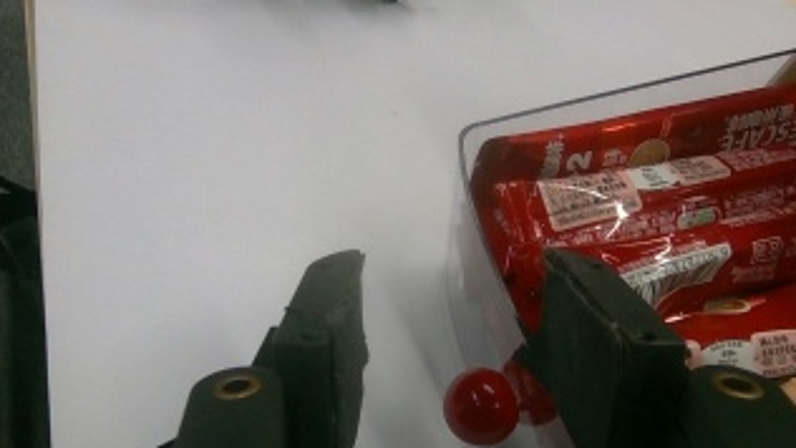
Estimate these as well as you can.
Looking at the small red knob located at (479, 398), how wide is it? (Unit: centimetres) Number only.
1.3

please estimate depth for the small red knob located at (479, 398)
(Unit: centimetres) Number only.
9.8

